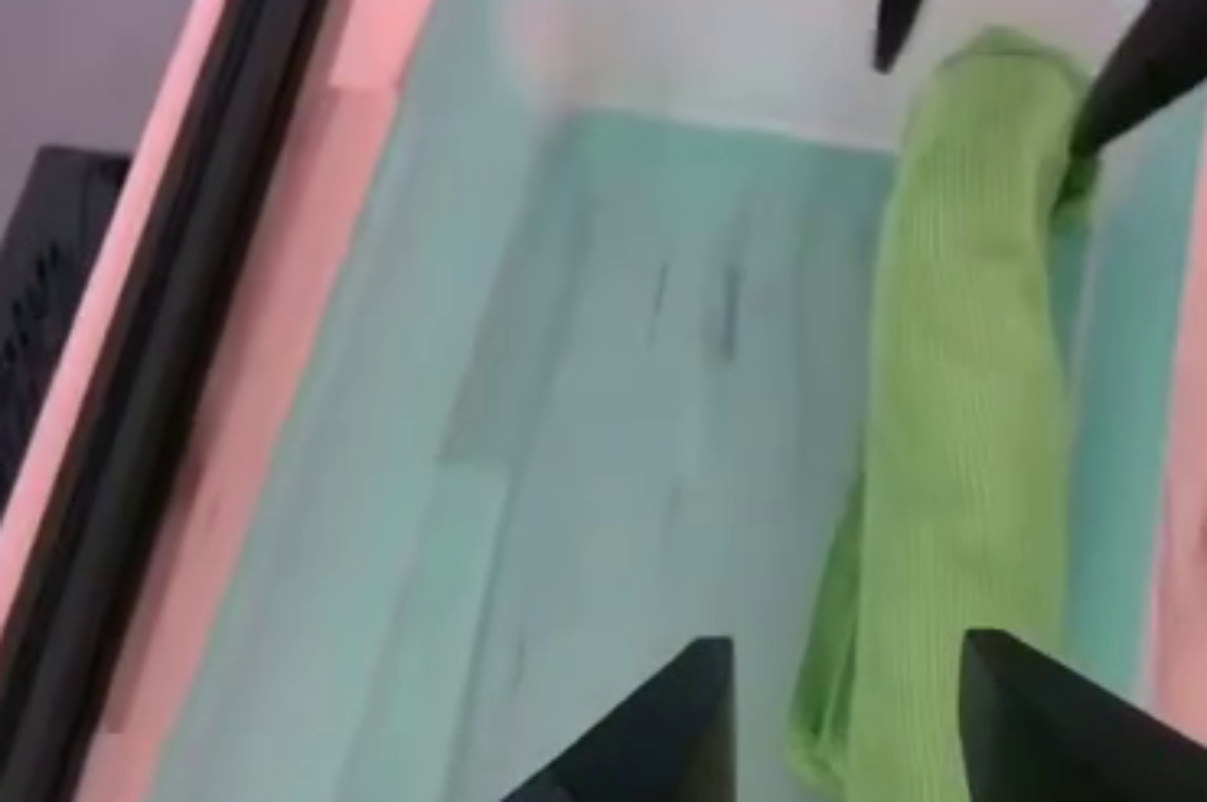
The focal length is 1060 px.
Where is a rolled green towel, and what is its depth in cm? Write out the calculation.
Location: (970, 467)
Opposite edges: (860, 450), (1068, 489)
Span in pixels = sqrt((1068 - 860)^2 + (489 - 450)^2) = 212 px
True span ≈ 4.9 cm
Distance = focal length * true span / span in pixels = 1060 * 4.9 / 212 = 24.5 cm
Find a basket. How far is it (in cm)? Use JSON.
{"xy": [575, 519], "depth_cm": 28.5}
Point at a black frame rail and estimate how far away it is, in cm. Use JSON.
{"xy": [184, 360], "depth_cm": 29.5}
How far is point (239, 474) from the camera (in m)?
0.293
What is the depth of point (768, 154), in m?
0.315
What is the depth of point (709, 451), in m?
0.288
